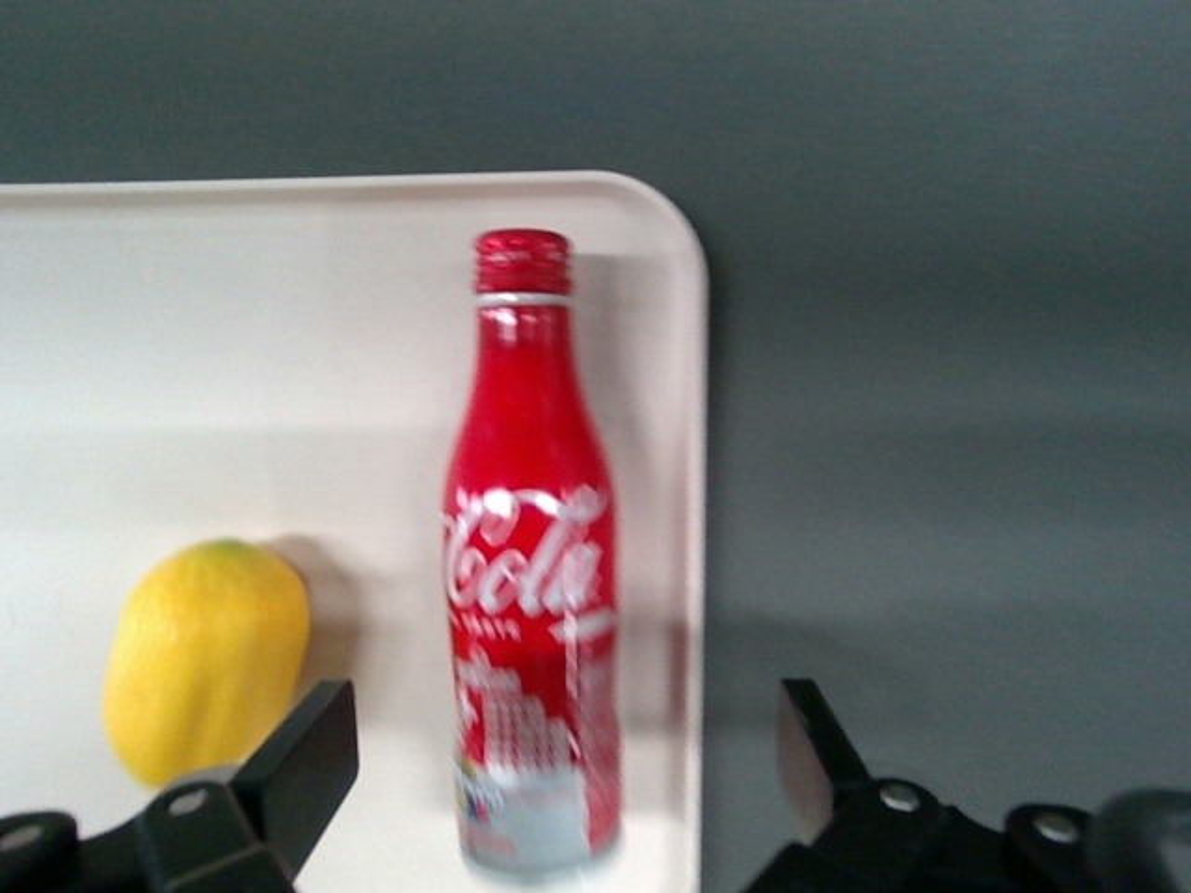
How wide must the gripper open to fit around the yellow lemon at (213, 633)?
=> 55 millimetres
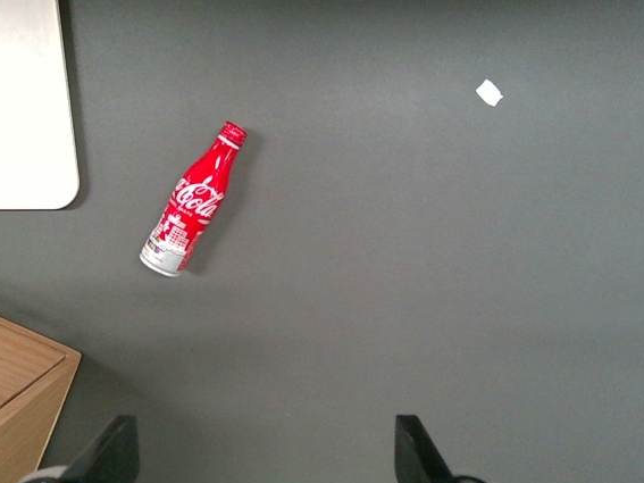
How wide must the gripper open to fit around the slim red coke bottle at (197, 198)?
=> 49 millimetres
